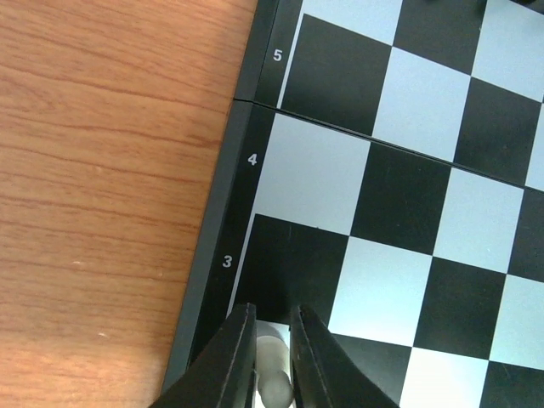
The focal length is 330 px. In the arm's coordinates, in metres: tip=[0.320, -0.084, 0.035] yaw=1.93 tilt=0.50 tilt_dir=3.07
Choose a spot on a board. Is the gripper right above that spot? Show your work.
Board: at (376, 200)
Where the gripper would land: (268, 318)
Offset right in the picture ≈ 0.036 m
Offset up in the picture ≈ 0.037 m
Picture right, in the arm's axes = (cos(yaw), sin(yaw)) = (cos(1.93), sin(1.93)) = (-0.352, 0.936)
Picture up, in the arm's axes = (-sin(yaw), cos(yaw)) = (-0.936, -0.352)
Move = offset right * picture right + offset up * picture up = 0.036 * (-0.352, 0.936) + 0.037 * (-0.936, -0.352) = (-0.047, 0.021) m
Target = tip + move = (0.320, -0.084) + (-0.047, 0.021) = (0.273, -0.063) m
Length of the move = sqrt((-0.047)^2 + 0.021^2) = 0.051 m
Lined up (within 0.02 m)? 0.051 >= 0.02, so no
